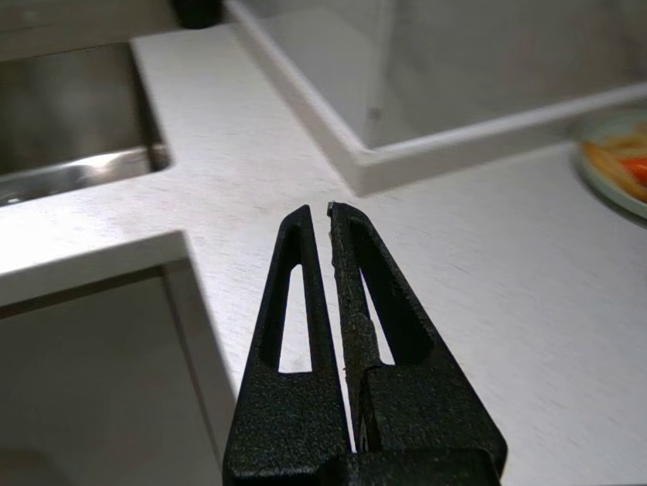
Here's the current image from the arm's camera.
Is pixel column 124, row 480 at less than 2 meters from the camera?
yes

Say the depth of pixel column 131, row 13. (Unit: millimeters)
830 millimeters

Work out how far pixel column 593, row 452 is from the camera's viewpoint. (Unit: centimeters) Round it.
33 centimeters

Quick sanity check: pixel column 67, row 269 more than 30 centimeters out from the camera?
yes

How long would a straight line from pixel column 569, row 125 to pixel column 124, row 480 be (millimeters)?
822 millimeters

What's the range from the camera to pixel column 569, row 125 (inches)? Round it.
23 inches

